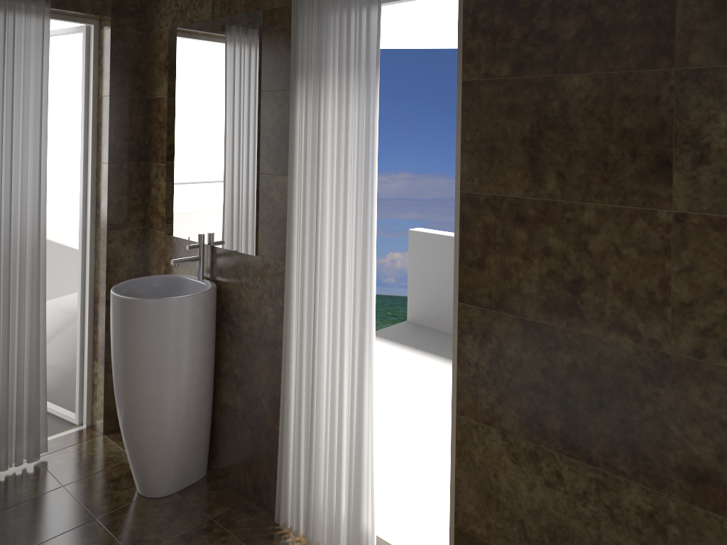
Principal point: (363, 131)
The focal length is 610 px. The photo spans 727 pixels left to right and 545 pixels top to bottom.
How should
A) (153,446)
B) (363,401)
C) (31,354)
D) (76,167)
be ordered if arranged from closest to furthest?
(363,401) → (153,446) → (31,354) → (76,167)

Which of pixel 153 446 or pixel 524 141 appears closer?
pixel 524 141

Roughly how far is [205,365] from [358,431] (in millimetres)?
862

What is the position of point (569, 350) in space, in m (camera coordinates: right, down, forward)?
(0.58, 0.61, 1.72)

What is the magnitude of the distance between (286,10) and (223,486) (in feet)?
7.05

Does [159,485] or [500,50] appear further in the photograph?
[159,485]

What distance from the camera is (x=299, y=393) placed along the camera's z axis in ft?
7.88

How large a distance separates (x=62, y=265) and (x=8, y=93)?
3.66 ft

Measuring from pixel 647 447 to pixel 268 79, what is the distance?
6.16ft

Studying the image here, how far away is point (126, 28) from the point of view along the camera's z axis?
329 centimetres

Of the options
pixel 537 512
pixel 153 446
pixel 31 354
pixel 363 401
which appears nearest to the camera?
pixel 537 512

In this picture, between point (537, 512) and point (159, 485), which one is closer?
point (537, 512)

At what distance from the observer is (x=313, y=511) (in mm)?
2337

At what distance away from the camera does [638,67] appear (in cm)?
160

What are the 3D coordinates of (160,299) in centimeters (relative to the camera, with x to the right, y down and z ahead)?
(-85, 70, 256)

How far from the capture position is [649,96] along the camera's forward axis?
1582 millimetres

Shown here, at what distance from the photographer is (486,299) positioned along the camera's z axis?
190 cm

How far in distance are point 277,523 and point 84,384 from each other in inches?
57.2

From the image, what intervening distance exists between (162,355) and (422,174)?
1423cm

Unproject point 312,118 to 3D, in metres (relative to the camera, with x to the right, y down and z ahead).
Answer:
(-0.20, -0.05, 2.39)

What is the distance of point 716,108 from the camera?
1.48 metres

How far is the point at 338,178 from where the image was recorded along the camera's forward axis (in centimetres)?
230

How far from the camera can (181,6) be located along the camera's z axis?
3.14m
